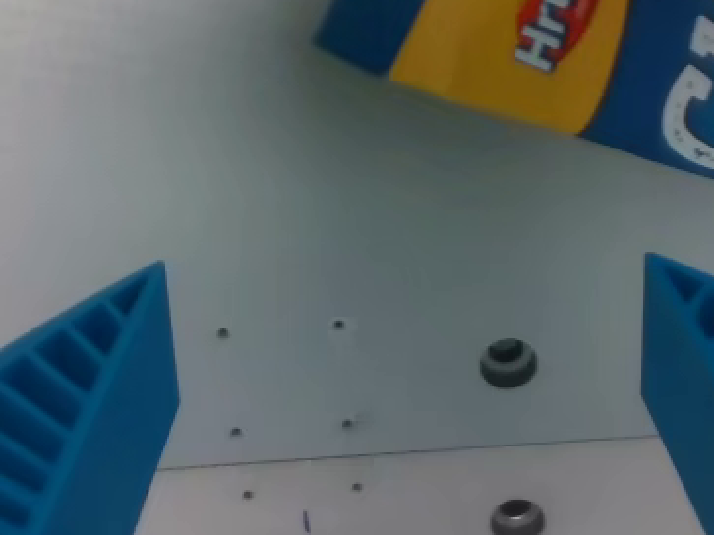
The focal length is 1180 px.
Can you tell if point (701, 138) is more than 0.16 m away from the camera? yes
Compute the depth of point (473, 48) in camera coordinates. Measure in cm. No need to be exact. 30 cm
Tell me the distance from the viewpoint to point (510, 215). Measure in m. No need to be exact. 0.35 m
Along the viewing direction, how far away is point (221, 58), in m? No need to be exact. 0.34 m
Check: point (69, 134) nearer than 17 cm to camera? no
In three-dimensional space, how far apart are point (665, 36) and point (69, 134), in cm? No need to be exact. 17 cm
